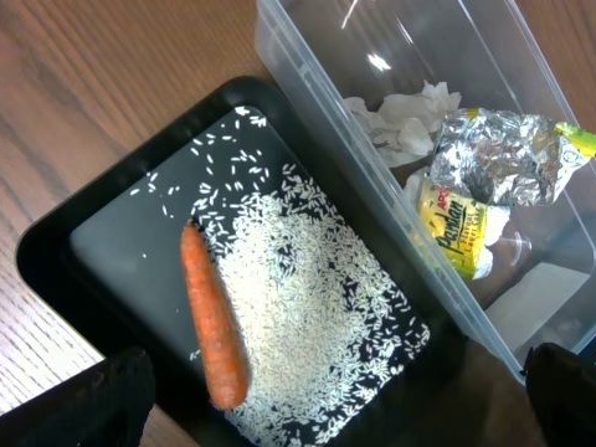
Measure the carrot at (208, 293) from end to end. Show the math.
Actual size ≈ 12.7 cm
Edge pixels: (195, 227), (233, 407)
Size in the image = √((233 - 195)² + (407 - 227)²) = 184 px
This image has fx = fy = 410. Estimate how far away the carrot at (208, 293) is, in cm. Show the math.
Depth = focal length × actual size / size in the image = 410 × 12.7 / 184 = 28.3 cm
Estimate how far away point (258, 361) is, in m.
0.304
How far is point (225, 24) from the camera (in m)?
0.287
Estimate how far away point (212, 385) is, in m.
0.274
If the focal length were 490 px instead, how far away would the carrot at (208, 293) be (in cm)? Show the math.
Depth = focal length × actual size / size in the image = 490 × 12.7 / 184 = 33.8 cm
